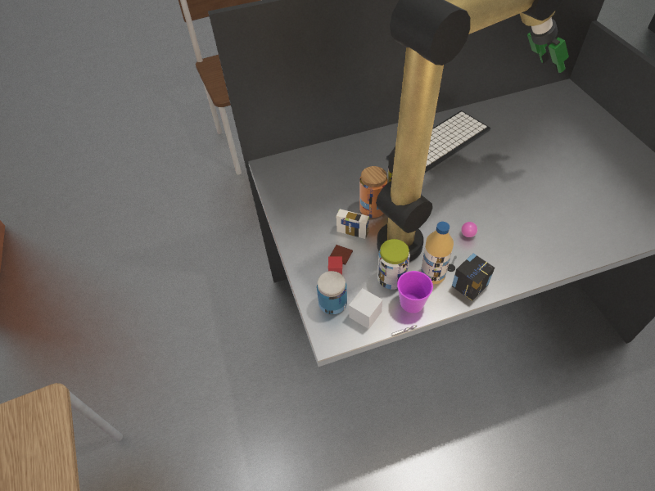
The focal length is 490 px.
Input: what depth is the spot at pixel [604, 295] at
Output: 1.96 m.
Input: what depth is the spot at pixel [474, 452] at
Output: 1.70 m.
Input: what depth is the block located at [365, 308] at
Output: 1.18 m.
